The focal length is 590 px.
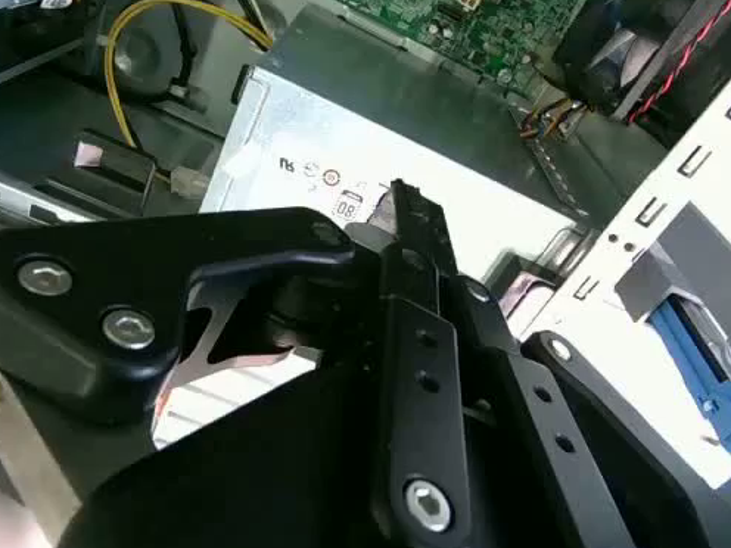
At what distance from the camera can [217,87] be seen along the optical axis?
351 mm

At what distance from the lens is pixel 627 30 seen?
224 mm

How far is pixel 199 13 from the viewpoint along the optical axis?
1.071ft

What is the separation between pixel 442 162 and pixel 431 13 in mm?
144

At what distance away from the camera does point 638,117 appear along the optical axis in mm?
204

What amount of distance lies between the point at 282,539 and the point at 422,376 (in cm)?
3.0

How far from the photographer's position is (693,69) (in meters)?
0.190

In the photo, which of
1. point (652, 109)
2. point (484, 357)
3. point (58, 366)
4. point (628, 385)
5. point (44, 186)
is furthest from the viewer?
point (628, 385)

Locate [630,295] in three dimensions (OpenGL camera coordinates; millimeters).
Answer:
(183, -15, -403)

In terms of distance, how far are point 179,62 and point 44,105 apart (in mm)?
82

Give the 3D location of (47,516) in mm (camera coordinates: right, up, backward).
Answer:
(-37, -28, -68)

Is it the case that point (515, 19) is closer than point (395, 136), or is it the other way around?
point (395, 136)

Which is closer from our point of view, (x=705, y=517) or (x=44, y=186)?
(x=705, y=517)

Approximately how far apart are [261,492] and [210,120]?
330 millimetres

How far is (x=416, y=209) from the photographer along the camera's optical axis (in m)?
0.149

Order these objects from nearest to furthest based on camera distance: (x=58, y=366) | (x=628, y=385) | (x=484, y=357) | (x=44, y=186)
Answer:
(x=58, y=366) → (x=484, y=357) → (x=44, y=186) → (x=628, y=385)

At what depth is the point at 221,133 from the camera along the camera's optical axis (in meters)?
0.367

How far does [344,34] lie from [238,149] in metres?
0.124

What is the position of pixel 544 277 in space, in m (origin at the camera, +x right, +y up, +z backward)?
(0.070, -0.001, -0.228)

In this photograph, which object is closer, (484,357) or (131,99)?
(484,357)

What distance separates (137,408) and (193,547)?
21 mm

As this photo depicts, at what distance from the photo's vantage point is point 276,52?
0.720 feet

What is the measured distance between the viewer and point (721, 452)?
1.713 ft
